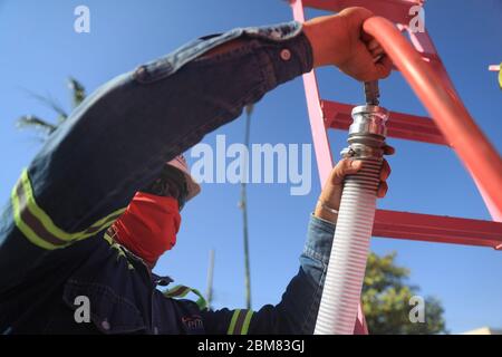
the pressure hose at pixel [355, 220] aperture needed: 6 cm
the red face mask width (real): 18 cm
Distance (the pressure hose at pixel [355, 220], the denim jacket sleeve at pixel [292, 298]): 60 cm
